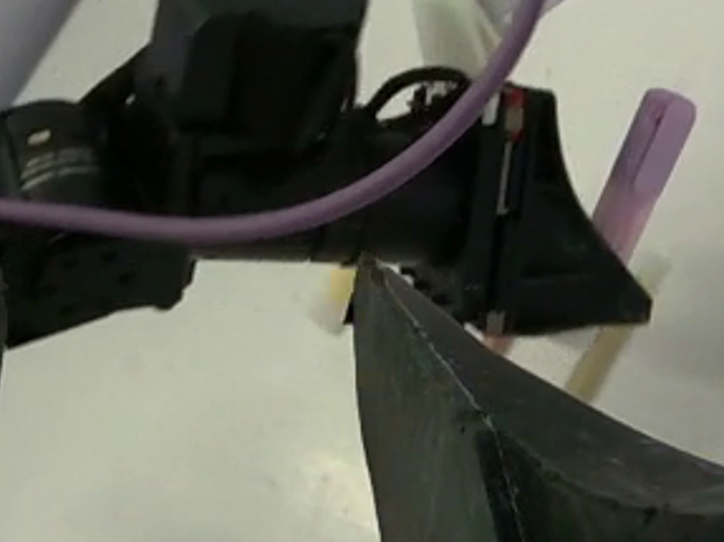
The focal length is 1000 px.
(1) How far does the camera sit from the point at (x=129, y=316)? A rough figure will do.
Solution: Somewhere near 28 in.
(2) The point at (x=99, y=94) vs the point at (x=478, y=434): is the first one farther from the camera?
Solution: yes
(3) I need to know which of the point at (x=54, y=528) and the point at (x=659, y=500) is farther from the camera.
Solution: The point at (x=54, y=528) is farther.
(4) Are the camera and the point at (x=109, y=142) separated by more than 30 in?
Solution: no
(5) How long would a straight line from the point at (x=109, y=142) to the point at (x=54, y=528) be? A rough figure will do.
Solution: I get 15 in.
